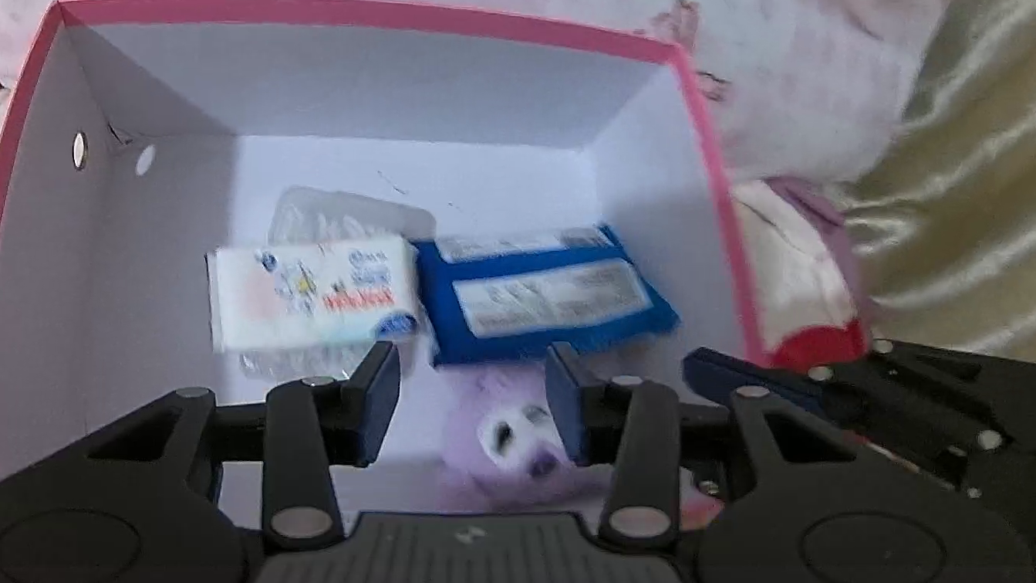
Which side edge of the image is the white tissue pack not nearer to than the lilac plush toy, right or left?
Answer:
Right
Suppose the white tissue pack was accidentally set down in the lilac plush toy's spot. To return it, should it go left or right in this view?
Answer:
Left
